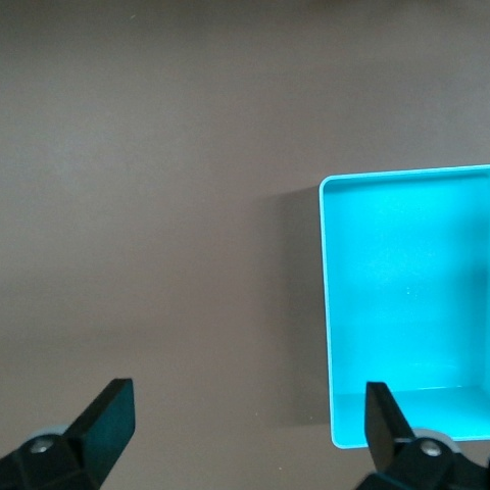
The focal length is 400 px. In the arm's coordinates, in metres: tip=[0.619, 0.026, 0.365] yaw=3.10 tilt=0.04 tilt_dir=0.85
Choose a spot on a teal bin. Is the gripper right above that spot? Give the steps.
Teal bin: pixel (434, 252)
Going straight down, the gripper lands at: (275, 251)
Error right in the image ≈ 0.211 m
Error up in the image ≈ -0.003 m
Image right, in the arm's axes = (cos(yaw), sin(yaw)) = (cos(3.10), sin(3.10)) = (-0.999, 0.042)
Image up, in the arm's axes = (-sin(yaw), cos(yaw)) = (-0.042, -0.999)
Move = error right · image right + error up · image up = 0.211 · (-0.999, 0.042) + (-0.003) · (-0.042, -0.999) = (-0.211, 0.012) m
New position = tip + move = (0.619, 0.026) + (-0.211, 0.012) = (0.408, 0.038) m
Length of the move = √((-0.211)² + 0.012²) = 0.211 m
Lined up (within 0.02 m)? 0.211 ≥ 0.02, so no
